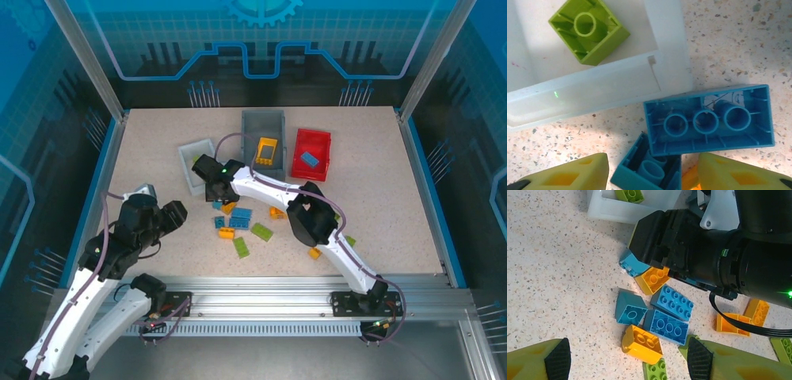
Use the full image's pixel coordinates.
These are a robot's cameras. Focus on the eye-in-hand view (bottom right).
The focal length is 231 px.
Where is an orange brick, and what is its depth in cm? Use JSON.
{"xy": [642, 344], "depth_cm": 29.4}
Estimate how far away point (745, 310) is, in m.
0.443
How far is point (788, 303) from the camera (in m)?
0.161
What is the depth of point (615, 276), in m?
0.324
